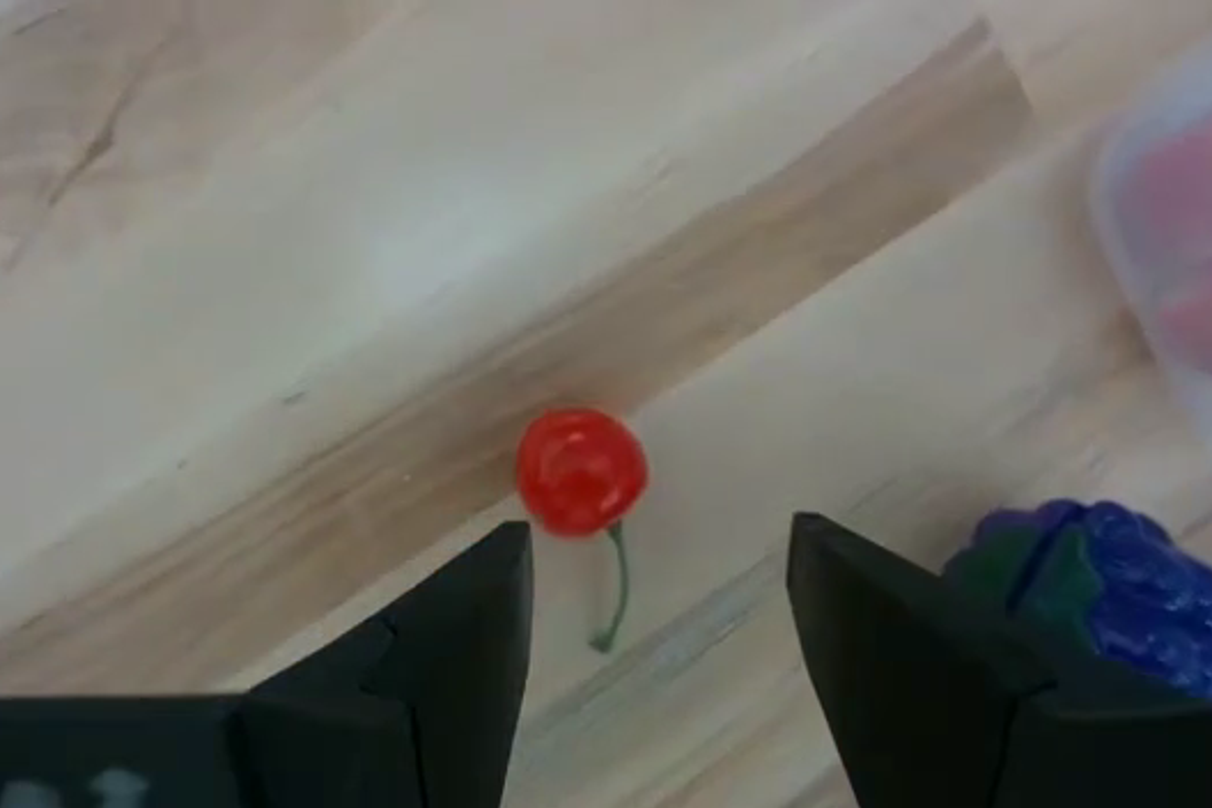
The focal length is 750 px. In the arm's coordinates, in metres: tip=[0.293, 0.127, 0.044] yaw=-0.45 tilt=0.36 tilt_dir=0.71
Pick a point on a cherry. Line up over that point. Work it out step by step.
Cherry: pixel (581, 471)
Where the gripper would land: (615, 515)
Gap right in the image ≈ -0.007 m
Gap up in the image ≈ 0.008 m
Image right, in the arm's axes = (cos(yaw), sin(yaw)) = (cos(-0.45), sin(-0.45)) = (0.900, -0.435)
Image up, in the arm's axes = (-sin(yaw), cos(yaw)) = (0.435, 0.900)
Move = gap right × image right + gap up × image up = -0.007 × (0.900, -0.435) + 0.008 × (0.435, 0.900) = (-0.003, 0.010) m
New position = tip + move = (0.293, 0.127) + (-0.003, 0.010) = (0.290, 0.137) m
Length of the move = √((-0.003)² + 0.010²) = 0.010 m
Already lined up (within 0.02 m)? 0.010 < 0.02, so yes
